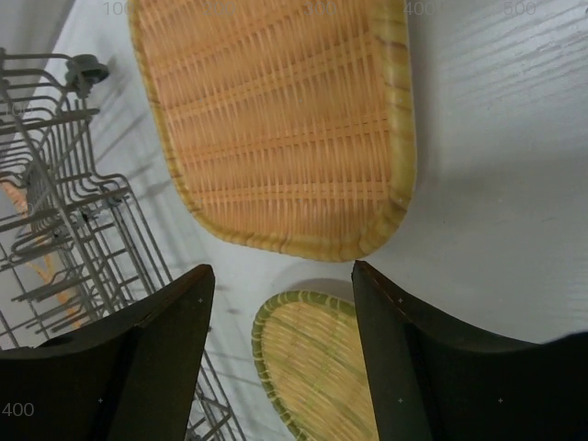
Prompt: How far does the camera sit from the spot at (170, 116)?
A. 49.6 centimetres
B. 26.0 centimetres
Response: B.

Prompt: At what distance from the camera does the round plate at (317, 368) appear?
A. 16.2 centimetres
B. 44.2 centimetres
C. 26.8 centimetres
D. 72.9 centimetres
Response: C.

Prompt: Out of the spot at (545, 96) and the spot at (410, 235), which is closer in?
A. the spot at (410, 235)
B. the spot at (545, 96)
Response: B.

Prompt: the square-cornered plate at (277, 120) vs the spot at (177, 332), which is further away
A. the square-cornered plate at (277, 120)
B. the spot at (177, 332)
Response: A.

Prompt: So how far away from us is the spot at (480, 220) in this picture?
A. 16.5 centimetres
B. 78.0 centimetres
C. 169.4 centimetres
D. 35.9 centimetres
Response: A.

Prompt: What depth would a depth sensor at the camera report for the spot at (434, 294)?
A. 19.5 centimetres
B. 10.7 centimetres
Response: A.

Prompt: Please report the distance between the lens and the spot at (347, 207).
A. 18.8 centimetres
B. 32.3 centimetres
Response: A.

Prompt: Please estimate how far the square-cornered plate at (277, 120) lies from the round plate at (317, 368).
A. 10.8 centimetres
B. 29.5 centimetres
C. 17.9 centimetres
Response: C.

